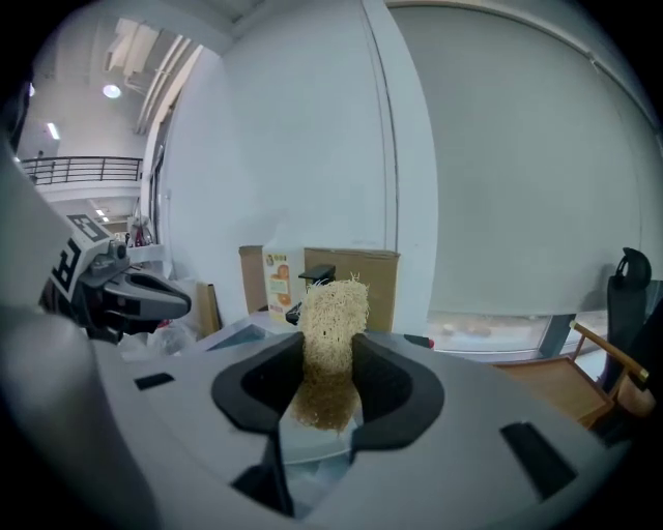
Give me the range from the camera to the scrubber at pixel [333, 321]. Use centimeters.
Roughly 10.5 centimeters
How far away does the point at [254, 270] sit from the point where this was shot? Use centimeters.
Roughly 59.0 centimeters
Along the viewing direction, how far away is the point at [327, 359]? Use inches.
Roughly 3.8 inches
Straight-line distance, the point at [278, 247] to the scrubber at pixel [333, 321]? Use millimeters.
Roughly 300 millimeters
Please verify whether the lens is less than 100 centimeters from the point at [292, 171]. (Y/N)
Y
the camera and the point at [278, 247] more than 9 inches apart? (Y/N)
Y
